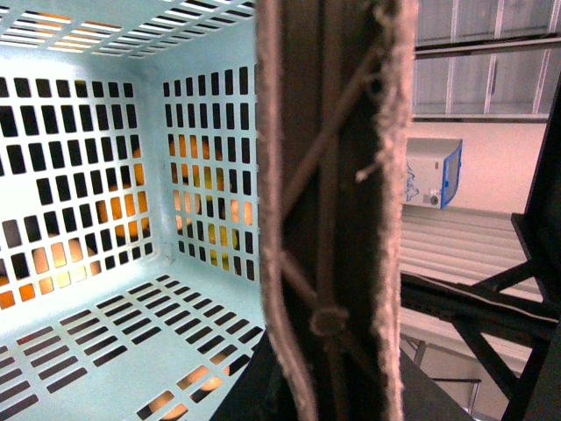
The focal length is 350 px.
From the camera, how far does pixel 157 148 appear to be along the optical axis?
1.093 feet

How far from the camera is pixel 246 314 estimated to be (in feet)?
1.009

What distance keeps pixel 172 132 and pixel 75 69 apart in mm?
86

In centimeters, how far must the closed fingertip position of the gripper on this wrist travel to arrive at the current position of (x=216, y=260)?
25.7

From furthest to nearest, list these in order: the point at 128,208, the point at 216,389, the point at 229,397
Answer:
the point at 128,208, the point at 216,389, the point at 229,397

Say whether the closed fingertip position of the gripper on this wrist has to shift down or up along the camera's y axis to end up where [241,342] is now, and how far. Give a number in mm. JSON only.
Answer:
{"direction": "down", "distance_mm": 87}

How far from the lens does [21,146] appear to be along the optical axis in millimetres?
261

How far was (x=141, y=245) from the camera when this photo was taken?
0.352 m

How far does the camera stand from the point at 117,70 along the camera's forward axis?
0.960 ft

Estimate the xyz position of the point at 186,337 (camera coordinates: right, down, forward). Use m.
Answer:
(-0.073, 0.094, 0.269)

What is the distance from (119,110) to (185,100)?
2.44 inches

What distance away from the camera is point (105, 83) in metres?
0.293

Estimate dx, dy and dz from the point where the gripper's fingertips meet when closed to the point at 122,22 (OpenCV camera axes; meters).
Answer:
(-0.107, -0.140, 0.113)

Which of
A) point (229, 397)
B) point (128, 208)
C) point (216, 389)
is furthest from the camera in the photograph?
point (128, 208)

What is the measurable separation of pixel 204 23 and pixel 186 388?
0.811ft

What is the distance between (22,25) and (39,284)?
0.201 metres

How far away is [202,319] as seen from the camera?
0.285m

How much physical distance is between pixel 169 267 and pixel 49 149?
15.1cm

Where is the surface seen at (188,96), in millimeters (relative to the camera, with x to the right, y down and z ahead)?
(-80, -103, 304)

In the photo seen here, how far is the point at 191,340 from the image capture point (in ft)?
0.880

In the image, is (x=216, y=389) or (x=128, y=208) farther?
(x=128, y=208)

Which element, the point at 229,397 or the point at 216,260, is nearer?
the point at 229,397

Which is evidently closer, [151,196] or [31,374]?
[31,374]

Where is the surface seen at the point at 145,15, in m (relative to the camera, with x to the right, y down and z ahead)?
(-0.080, -0.120, 0.208)

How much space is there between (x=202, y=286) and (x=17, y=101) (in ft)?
0.684

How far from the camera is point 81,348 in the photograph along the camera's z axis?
26.1cm
